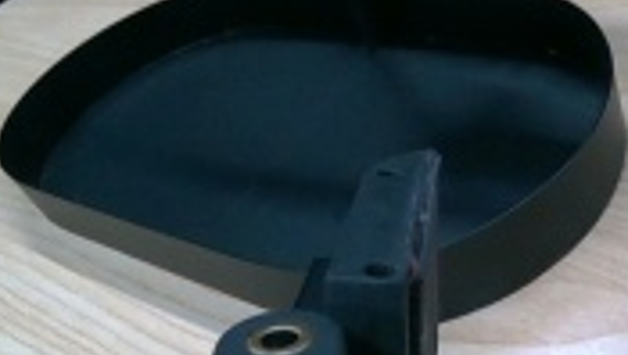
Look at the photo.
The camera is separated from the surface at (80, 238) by 13.8 in.
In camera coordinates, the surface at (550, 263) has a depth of 9.0 in.
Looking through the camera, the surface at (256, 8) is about 16.7 in away.
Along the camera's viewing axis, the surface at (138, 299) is 12.0 in out.
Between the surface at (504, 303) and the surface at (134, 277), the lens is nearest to the surface at (504, 303).
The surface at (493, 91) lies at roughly 12.0 in from the camera.
